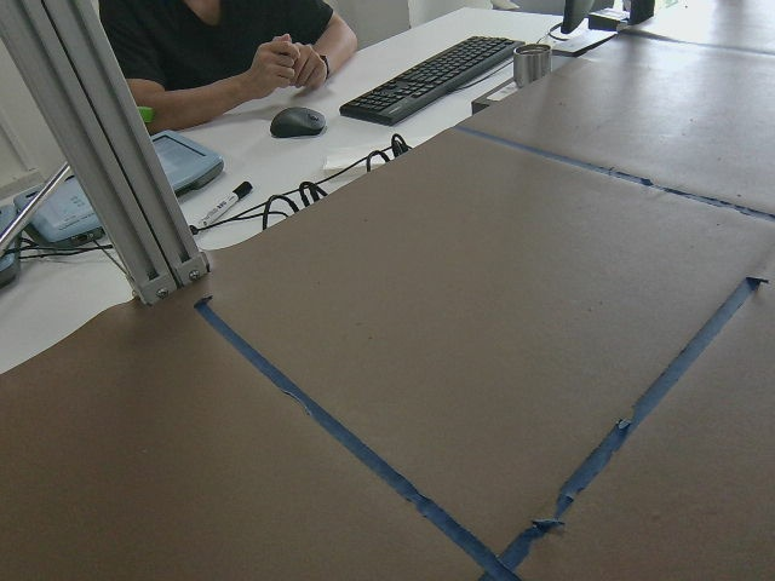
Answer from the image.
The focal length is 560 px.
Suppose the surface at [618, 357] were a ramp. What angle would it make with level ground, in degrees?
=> 0
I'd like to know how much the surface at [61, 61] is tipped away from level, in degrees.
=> 86
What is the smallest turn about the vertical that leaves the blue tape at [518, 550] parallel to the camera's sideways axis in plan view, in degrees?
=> 42
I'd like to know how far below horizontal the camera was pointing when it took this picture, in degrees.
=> 38
